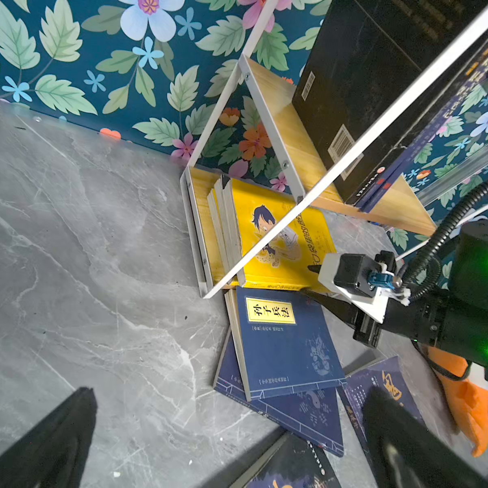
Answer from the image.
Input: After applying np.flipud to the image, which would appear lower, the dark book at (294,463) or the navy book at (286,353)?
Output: the navy book
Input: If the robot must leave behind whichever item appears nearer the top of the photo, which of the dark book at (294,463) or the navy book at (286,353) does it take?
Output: the dark book
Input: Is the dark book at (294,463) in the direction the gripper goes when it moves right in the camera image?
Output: yes
